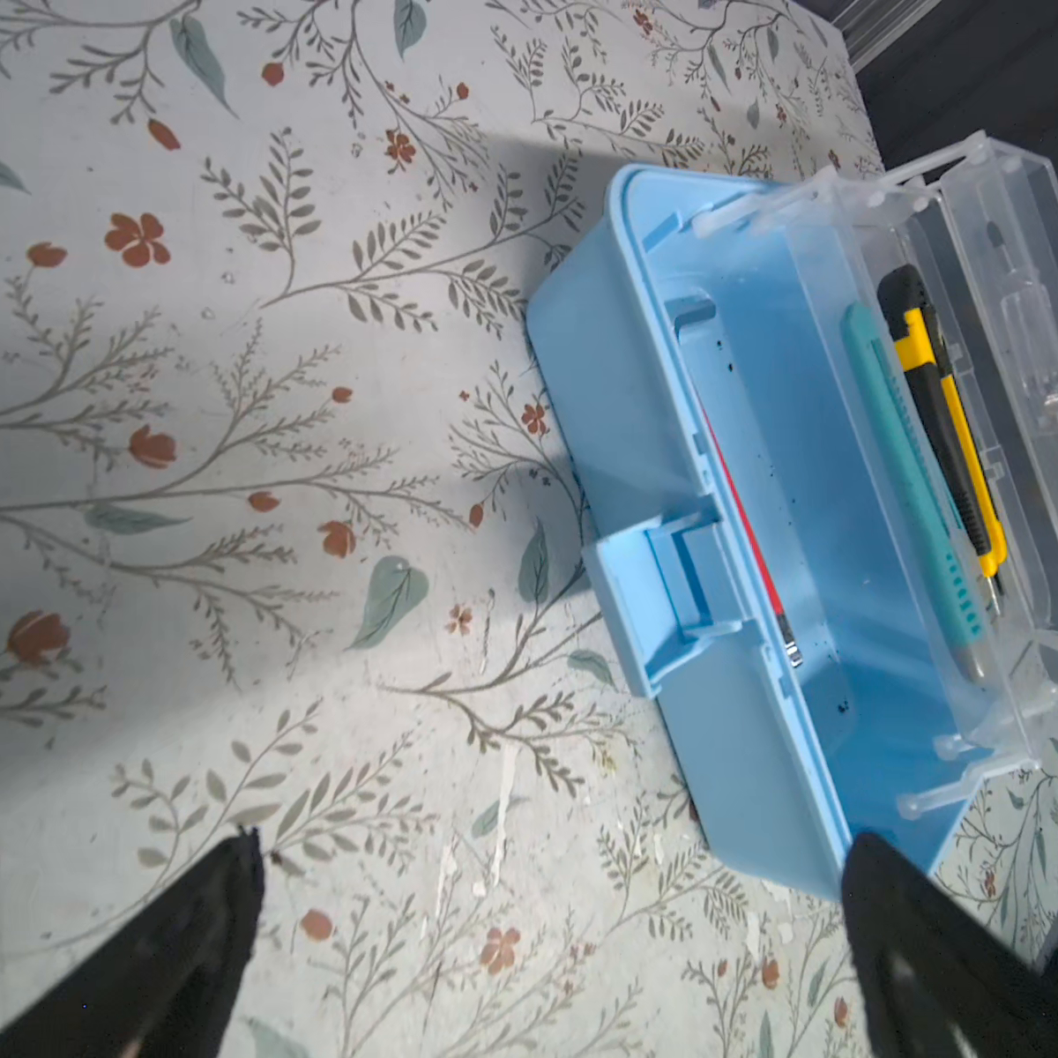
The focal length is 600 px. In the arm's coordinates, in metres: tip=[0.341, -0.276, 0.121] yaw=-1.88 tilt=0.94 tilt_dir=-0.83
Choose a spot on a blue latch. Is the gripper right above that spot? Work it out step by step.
Blue latch: pixel (653, 587)
Where the gripper would land: (342, 808)
Offset right in the image: about 0.080 m
Offset up in the image: about 0.062 m
Image right, in the arm's axes = (cos(yaw), sin(yaw)) = (cos(-1.88), sin(-1.88)) = (-0.304, -0.953)
Image up, in the arm's axes = (-sin(yaw), cos(yaw)) = (0.953, -0.304)
Move = offset right * image right + offset up * image up = 0.080 * (-0.304, -0.953) + 0.062 * (0.953, -0.304) = (0.035, -0.095) m
New position = tip + move = (0.341, -0.276) + (0.035, -0.095) = (0.376, -0.371) m
Distance to move = sqrt(0.035^2 + (-0.095)^2) = 0.101 m
Lined up (within 0.02 m)? 0.101 >= 0.02, so no
